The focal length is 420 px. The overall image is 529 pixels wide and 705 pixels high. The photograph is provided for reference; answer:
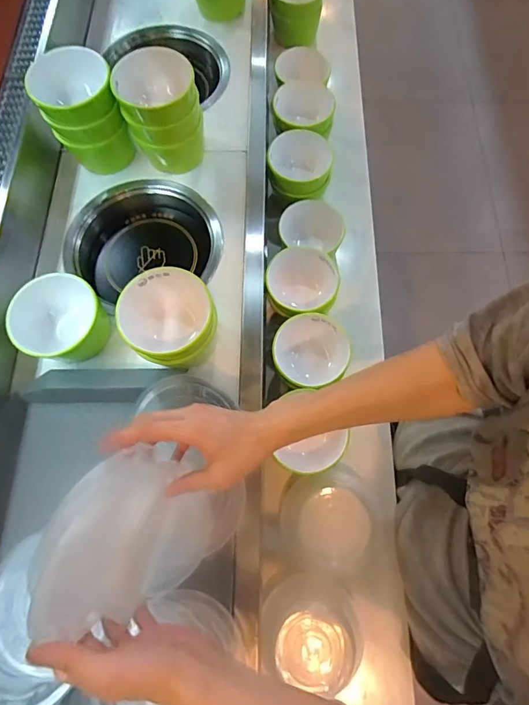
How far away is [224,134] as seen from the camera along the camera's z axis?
27.85 inches

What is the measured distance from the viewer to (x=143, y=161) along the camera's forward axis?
67.0cm

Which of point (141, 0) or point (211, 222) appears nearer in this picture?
point (211, 222)

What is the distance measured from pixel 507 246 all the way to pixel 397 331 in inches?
21.76

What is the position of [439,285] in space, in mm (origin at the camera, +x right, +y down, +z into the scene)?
(662, -256, 1555)

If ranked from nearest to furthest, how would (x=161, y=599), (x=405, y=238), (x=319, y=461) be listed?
(x=161, y=599) < (x=319, y=461) < (x=405, y=238)

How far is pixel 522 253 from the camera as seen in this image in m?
1.54

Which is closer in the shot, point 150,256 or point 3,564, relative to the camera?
point 3,564

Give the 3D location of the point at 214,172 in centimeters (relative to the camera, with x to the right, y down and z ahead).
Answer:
(-7.9, -29.2, 67.9)

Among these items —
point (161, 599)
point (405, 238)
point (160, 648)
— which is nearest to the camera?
point (160, 648)

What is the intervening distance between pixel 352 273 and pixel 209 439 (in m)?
0.46

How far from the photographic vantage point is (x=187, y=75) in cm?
58.8

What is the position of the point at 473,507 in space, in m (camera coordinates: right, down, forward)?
(0.194, 0.142, 0.388)

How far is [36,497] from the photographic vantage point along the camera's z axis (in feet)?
1.79

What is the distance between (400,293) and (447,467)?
3.841ft

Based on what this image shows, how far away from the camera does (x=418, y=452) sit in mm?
555

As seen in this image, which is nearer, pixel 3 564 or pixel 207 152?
pixel 3 564

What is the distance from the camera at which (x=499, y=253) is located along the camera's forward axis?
5.092 feet

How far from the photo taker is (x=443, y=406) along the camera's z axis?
407 millimetres

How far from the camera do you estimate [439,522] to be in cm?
47.5

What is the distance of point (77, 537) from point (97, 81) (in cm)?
59.6

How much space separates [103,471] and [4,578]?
0.761ft

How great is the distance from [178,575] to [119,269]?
1.832 feet
